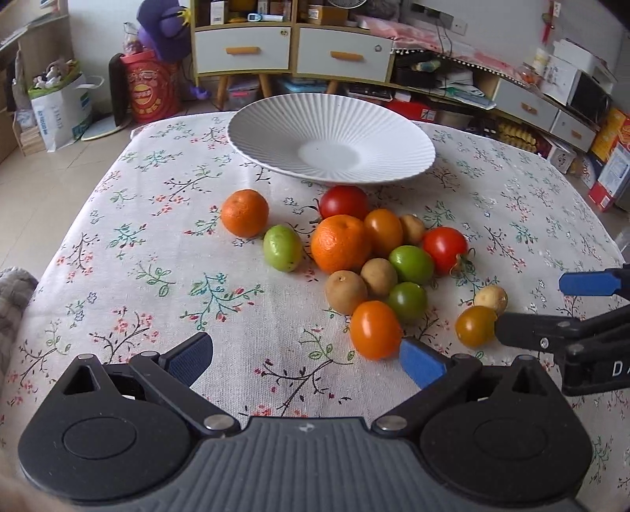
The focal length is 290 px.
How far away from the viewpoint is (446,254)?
0.631ft

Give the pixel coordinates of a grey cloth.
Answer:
(14, 295)

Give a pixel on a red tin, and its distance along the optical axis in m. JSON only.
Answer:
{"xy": [152, 91], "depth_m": 0.925}

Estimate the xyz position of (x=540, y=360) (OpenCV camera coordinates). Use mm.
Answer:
(183, 71, 166)

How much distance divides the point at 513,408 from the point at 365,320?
106 millimetres

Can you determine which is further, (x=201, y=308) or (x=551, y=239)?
(x=551, y=239)

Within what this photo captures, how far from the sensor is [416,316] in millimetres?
172

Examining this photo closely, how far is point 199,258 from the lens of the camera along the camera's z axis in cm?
20.4

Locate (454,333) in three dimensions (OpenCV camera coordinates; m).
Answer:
(0.102, 0.044, 0.180)

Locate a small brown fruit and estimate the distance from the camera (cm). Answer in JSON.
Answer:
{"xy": [491, 298], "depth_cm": 17.4}

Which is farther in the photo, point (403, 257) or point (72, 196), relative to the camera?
point (72, 196)

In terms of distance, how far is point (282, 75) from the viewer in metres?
1.008

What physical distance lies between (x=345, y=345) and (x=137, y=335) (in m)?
0.133

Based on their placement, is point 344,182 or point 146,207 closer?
point 344,182

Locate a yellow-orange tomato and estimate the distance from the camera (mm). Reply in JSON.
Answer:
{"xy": [475, 325], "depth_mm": 162}

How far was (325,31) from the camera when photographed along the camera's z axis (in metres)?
0.792

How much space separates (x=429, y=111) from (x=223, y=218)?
121.5 centimetres

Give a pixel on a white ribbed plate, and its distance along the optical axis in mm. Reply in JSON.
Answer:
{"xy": [276, 130], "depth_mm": 289}

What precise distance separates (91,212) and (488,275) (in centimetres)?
37.1

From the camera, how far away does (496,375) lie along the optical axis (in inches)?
3.00

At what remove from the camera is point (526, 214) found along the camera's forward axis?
279 millimetres

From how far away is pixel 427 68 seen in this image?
0.875 metres

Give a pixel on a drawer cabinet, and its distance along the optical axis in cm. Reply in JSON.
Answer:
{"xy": [291, 51], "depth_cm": 85.7}
